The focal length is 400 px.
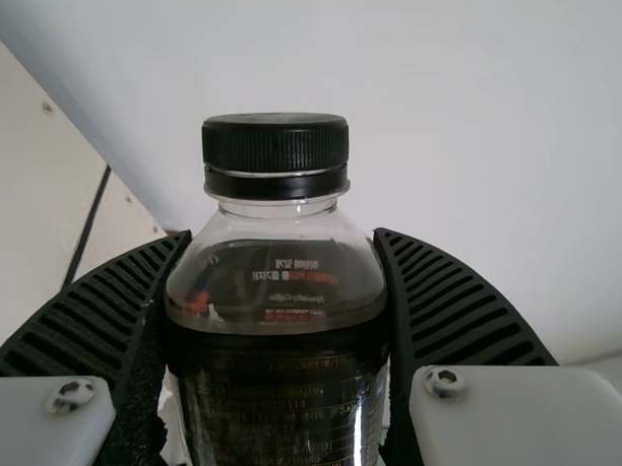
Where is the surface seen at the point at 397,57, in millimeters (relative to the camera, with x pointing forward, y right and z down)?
(529, 117, -237)

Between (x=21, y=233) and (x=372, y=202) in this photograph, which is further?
(x=372, y=202)

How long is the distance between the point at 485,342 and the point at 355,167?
613mm

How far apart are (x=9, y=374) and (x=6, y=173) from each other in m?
0.555

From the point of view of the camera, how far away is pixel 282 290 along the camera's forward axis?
8.9 cm

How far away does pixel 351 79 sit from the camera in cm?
55.5

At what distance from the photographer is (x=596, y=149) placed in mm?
641

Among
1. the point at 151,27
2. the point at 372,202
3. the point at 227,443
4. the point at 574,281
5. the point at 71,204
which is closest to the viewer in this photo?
the point at 227,443

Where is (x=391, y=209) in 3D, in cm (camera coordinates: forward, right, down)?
(76.1, 15.4, -4.5)

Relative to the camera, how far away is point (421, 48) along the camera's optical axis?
20.40 inches

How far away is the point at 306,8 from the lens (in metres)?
0.481

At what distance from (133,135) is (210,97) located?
0.165 m

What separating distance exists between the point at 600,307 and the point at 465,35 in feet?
3.081

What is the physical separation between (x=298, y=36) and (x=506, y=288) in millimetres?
815

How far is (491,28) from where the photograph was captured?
49.8 centimetres

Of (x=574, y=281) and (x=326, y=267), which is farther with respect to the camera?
(x=574, y=281)

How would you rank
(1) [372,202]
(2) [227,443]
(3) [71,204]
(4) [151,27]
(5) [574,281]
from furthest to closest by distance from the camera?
1. (5) [574,281]
2. (1) [372,202]
3. (3) [71,204]
4. (4) [151,27]
5. (2) [227,443]

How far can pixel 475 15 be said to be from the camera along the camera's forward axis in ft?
1.591

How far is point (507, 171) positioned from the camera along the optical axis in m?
0.680

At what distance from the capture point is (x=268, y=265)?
0.093 metres

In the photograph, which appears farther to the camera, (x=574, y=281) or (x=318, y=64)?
(x=574, y=281)

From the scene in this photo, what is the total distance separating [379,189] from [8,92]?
0.566 metres

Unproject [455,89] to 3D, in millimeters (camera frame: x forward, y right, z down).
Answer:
(564, 207, -205)
